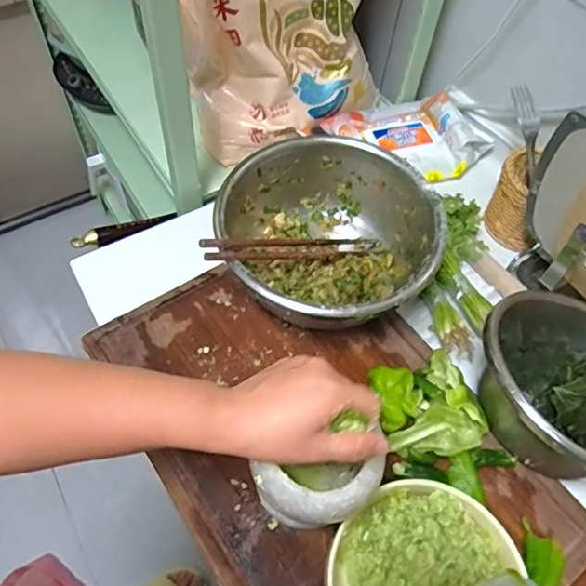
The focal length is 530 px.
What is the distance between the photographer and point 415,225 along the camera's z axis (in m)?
0.605

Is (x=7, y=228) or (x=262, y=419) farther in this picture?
(x=7, y=228)

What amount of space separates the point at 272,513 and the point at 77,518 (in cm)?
111.7

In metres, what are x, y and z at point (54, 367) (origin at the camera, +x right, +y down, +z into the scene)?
(-0.157, 0.049, 0.346)

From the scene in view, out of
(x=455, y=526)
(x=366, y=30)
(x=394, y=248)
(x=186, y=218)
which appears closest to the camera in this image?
(x=455, y=526)

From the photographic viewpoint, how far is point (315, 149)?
61.4 cm

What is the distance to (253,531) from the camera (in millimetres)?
467

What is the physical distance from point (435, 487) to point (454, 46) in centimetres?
64.9

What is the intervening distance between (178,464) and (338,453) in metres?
0.205

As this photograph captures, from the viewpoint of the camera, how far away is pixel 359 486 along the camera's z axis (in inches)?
15.25

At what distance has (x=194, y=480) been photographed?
489 millimetres

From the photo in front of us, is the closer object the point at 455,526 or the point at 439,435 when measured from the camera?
the point at 455,526

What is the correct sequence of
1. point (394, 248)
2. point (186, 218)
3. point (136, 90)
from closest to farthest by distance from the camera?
1. point (394, 248)
2. point (186, 218)
3. point (136, 90)

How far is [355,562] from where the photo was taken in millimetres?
450

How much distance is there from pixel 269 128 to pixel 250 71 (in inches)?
3.23

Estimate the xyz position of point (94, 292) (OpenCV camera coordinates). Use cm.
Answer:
(-26.3, -0.1, 69.7)

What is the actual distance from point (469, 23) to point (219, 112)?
39.2 cm

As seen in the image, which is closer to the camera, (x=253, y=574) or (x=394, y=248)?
(x=253, y=574)

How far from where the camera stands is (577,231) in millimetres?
524

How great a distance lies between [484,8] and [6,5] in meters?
2.394

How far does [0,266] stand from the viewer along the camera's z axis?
5.923ft

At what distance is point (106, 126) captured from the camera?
130.4 cm

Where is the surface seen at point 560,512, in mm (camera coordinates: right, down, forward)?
(247, 202, 499)
